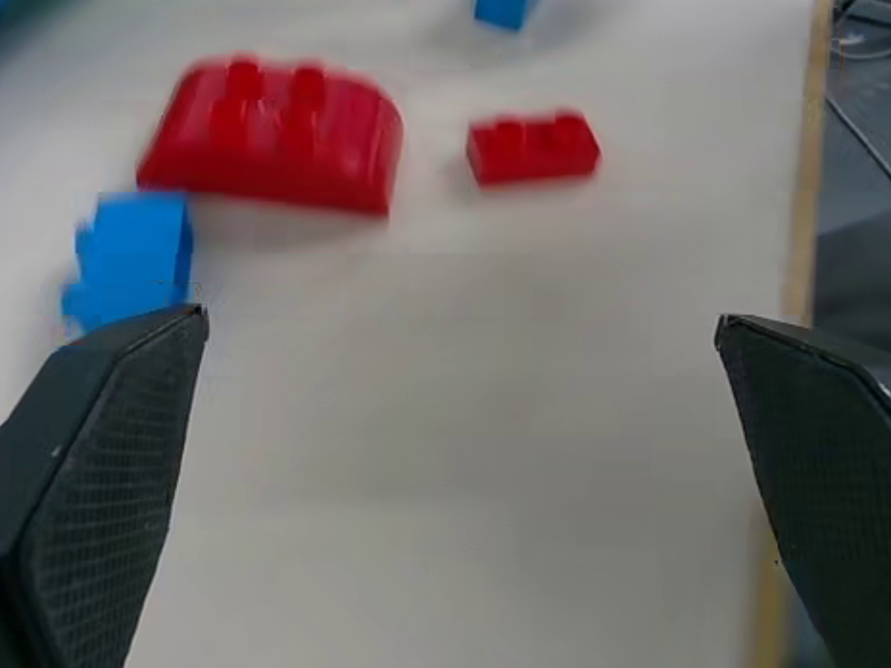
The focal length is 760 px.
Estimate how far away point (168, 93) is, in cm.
21.3
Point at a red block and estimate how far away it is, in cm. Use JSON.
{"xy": [308, 135], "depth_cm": 17.8}
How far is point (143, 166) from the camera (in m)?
0.18
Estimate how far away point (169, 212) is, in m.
0.17
